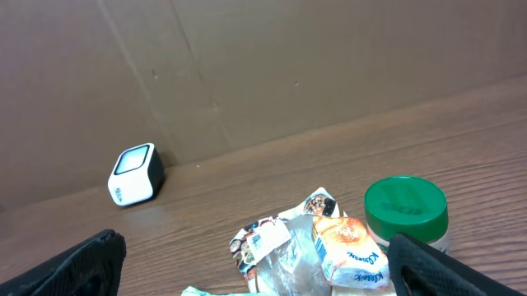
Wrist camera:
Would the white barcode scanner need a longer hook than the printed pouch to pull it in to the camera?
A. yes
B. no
A

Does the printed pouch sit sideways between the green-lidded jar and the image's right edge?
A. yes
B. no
B

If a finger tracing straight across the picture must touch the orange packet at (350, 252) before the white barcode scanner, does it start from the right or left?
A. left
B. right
B

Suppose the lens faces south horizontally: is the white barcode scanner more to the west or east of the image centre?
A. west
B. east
B

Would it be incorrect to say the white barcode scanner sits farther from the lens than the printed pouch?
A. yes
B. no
B

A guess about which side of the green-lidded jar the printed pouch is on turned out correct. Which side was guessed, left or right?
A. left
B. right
A

